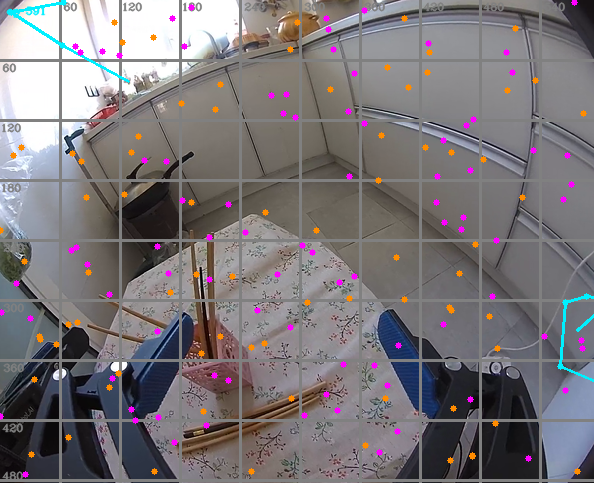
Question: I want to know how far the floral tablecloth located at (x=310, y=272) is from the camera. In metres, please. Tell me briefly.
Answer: Around 0.462 m.

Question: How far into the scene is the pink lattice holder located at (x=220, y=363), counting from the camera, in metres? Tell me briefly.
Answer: It's about 0.250 m away.

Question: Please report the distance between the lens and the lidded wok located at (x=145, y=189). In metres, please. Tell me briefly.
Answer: The lidded wok located at (x=145, y=189) sits about 0.848 m away.

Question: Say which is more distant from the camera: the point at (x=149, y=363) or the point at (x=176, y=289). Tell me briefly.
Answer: I think the point at (x=176, y=289).

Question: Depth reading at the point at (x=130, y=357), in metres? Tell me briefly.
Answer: Its depth is about 0.388 m.

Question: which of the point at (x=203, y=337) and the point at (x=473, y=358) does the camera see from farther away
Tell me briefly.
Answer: Farther: the point at (x=473, y=358)

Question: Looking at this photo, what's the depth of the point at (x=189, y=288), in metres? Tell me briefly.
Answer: Looks like 0.500 m.

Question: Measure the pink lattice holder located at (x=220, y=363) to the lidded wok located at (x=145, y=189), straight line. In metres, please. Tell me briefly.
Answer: It's about 0.879 m.

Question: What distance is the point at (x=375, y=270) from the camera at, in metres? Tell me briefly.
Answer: Approximately 0.756 m.

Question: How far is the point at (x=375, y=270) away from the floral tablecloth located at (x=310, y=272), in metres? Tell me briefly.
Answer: About 0.375 m.

